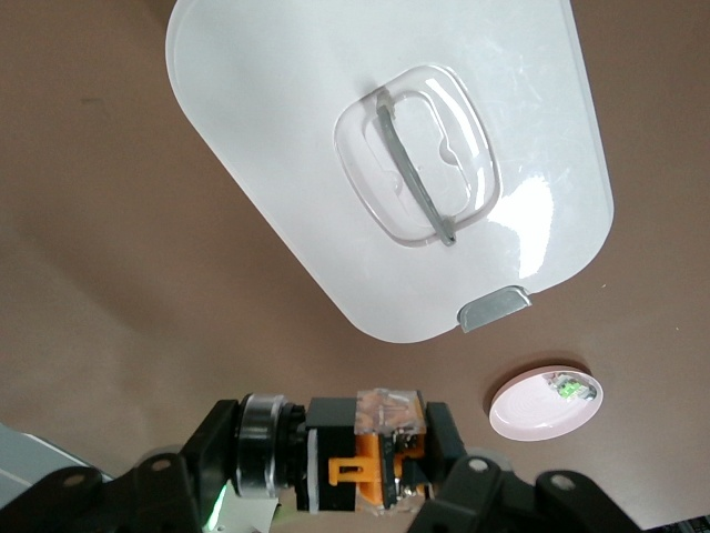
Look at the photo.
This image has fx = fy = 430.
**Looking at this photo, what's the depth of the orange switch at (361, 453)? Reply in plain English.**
The orange switch at (361, 453) sits about 5.4 inches away.

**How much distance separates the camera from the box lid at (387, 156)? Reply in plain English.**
11.8 inches from the camera.

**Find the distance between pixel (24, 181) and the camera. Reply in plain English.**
The camera is 17.8 inches from pixel (24, 181).

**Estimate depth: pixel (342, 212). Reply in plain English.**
I'd say 12.7 inches.

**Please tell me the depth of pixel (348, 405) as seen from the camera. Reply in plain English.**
I'd estimate 5.9 inches.

